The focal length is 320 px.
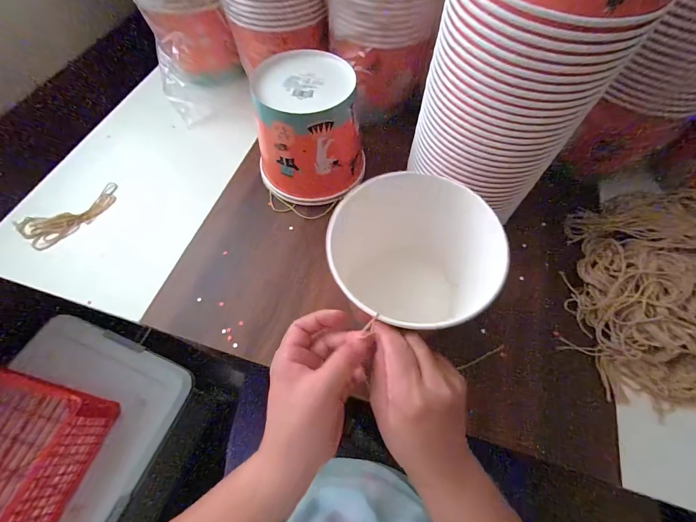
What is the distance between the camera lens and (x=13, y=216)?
0.46 metres

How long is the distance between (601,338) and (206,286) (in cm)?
48.3

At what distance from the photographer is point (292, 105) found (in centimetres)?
37.1

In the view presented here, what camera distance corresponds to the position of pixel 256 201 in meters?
0.46

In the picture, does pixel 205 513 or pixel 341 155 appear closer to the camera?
pixel 205 513

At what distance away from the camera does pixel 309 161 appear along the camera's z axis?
1.339 ft

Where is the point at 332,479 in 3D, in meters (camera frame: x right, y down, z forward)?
(-0.020, 0.275, 0.398)

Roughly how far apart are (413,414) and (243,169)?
43.5 centimetres

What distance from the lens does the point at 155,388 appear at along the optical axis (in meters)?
0.71

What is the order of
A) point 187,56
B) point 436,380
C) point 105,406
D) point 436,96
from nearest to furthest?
point 436,380 → point 436,96 → point 187,56 → point 105,406

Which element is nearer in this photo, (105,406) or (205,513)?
(205,513)

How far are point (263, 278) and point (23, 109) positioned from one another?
611mm

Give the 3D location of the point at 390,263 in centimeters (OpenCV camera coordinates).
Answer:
(4.6, 0.3, 35.2)

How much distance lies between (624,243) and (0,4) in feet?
3.42

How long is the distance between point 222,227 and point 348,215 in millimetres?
198

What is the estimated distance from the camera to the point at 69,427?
61.0 cm

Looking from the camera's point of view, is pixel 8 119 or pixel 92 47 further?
pixel 92 47

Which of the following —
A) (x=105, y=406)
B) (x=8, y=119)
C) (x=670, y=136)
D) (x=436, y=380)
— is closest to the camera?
(x=436, y=380)

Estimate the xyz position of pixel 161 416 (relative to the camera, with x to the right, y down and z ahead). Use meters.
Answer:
(-0.409, 0.340, 0.691)

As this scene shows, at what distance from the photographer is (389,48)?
0.45 meters

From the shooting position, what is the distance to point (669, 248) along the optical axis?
359 millimetres

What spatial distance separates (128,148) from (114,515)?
701 millimetres

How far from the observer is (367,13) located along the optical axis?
423mm
